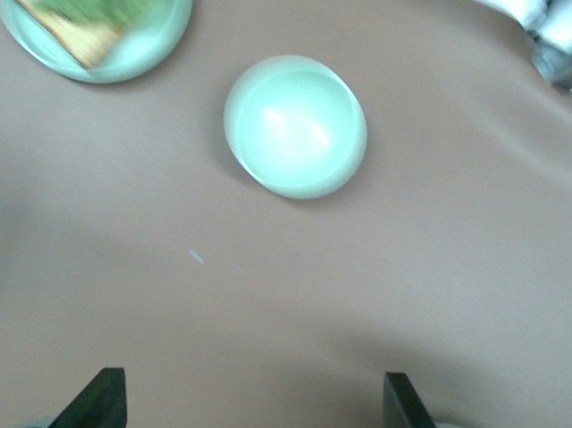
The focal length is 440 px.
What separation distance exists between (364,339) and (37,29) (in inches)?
19.71

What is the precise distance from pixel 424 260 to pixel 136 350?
0.34m

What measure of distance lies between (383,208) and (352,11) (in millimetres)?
229

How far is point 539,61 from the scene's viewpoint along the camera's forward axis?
0.52 m

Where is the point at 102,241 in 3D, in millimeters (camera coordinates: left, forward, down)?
(205, 485, 30)

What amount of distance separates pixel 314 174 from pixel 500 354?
299mm

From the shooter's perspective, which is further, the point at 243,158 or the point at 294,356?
the point at 294,356

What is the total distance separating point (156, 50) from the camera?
18.83 inches

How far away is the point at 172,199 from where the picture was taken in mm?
491

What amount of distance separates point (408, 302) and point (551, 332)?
17.4 centimetres

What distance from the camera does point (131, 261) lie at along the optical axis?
0.48 meters

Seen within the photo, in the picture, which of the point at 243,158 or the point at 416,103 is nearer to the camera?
the point at 243,158

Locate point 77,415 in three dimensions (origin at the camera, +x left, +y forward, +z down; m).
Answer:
(0.058, 0.118, 0.056)

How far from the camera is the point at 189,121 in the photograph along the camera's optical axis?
1.627ft

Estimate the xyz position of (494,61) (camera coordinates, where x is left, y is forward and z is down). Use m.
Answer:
(-0.243, 0.517, -0.178)

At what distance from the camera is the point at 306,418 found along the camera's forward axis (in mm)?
486

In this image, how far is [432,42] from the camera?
0.51 meters

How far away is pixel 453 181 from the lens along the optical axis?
507 millimetres

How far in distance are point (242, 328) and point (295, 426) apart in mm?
127

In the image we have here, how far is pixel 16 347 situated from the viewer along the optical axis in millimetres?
475
